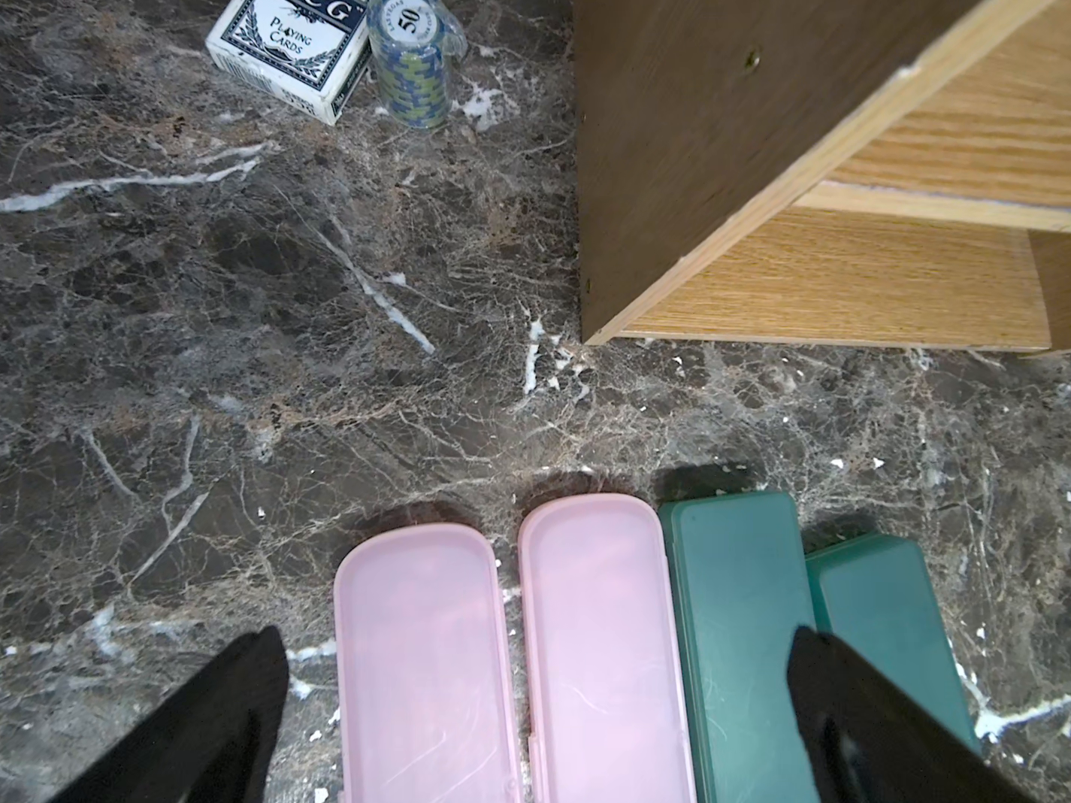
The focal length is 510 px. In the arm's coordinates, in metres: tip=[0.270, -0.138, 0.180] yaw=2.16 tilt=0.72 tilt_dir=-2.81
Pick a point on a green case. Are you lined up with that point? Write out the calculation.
Green case: at (732, 538)
Going straight down, the gripper lands at: (478, 558)
Error right in the picture ≈ 0.129 m
Error up in the picture ≈ 0.006 m
Picture right, in the arm's axes = (cos(yaw), sin(yaw)) = (cos(2.16), sin(2.16)) = (-0.556, 0.831)
Picture up, in the arm's axes = (-sin(yaw), cos(yaw)) = (-0.831, -0.556)
Move = error right · picture right + error up · picture up = 0.129 · (-0.556, 0.831) + 0.006 · (-0.831, -0.556) = (-0.077, 0.104) m
Target = tip + move = (0.270, -0.138) + (-0.077, 0.104) = (0.193, -0.034) m
Length of the move = √((-0.077)² + 0.104²) = 0.129 m
Lined up (within 0.02 m)? 0.129 ≥ 0.02, so no
